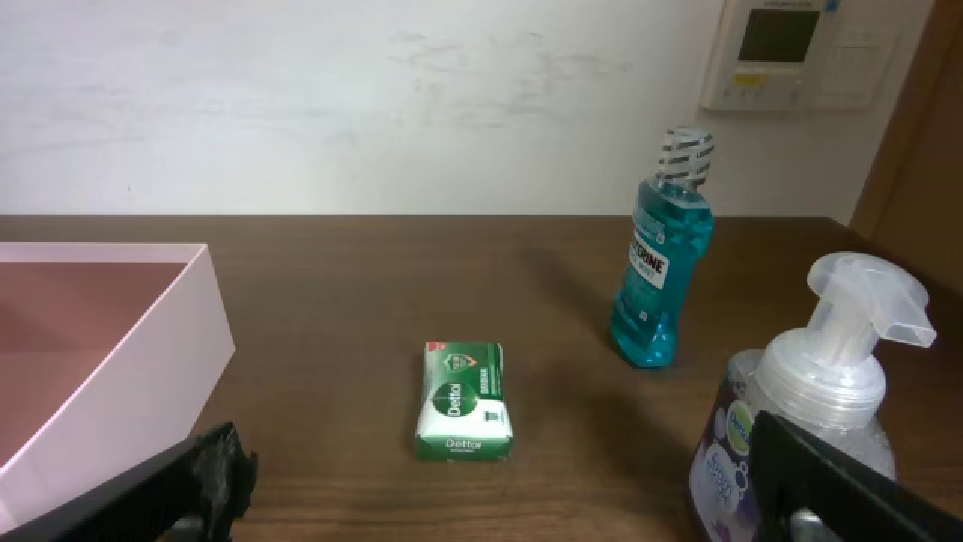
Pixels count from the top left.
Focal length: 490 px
Question: Suppose the green soap packet located at (462, 434) slid a tiny bit right within the picture. Would its on-screen distance from the pump bottle located at (814, 381) grow?
A) no
B) yes
Answer: A)

Question: Trimming the picture strip by strip from its bottom, does the green soap packet located at (462, 434) survive longer than the teal mouthwash bottle located at (673, 216)?
A) yes
B) no
Answer: B)

Question: Sliding the green soap packet located at (462, 434) straight sideways in the image until it meets the pump bottle located at (814, 381), which direction would it travel: left or right?
A) right
B) left
Answer: A)

Question: In a camera coordinate system whose z axis points into the scene, would the green soap packet located at (462, 434) sit at a lower z than the pump bottle located at (814, 381)?
A) yes
B) no
Answer: B)

Question: In an unaltered print of this photo, which half, left or right, should you tell a friend to check for the teal mouthwash bottle located at (673, 216)?
A) left
B) right
Answer: B)

Question: Cutting away the image from the bottom up, is the teal mouthwash bottle located at (673, 216) gone before the green soap packet located at (462, 434)?
A) no
B) yes
Answer: A)

